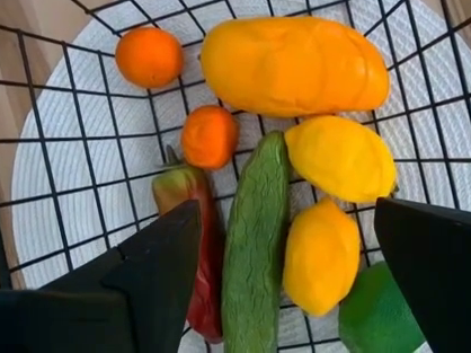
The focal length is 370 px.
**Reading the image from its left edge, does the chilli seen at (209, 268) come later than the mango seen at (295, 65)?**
no

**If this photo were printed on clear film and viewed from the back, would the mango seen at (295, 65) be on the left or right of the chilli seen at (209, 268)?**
left

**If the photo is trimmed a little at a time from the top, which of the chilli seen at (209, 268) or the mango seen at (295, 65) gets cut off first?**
the mango

